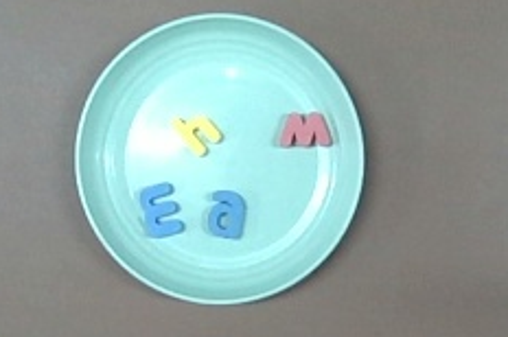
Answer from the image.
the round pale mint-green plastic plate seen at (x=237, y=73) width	20cm.
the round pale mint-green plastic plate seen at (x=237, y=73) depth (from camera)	60cm.
